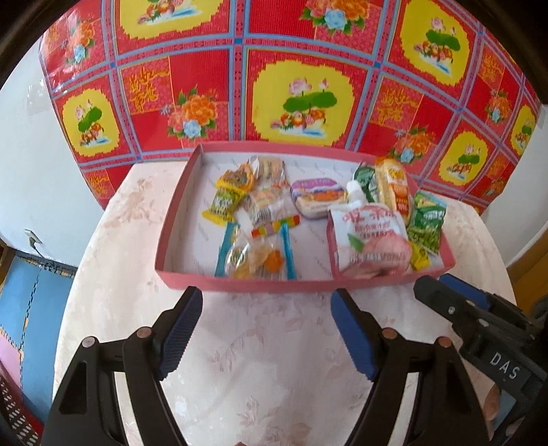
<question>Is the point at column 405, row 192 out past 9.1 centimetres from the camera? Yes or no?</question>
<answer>yes</answer>
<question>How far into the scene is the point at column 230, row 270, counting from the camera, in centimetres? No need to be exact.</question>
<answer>15 centimetres</answer>
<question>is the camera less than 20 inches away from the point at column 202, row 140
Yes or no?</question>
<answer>yes</answer>
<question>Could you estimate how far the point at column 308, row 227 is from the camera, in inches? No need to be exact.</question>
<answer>8 inches</answer>
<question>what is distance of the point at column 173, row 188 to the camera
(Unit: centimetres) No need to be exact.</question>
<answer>22 centimetres</answer>
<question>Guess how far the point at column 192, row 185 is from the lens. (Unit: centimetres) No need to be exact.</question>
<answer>22 centimetres</answer>
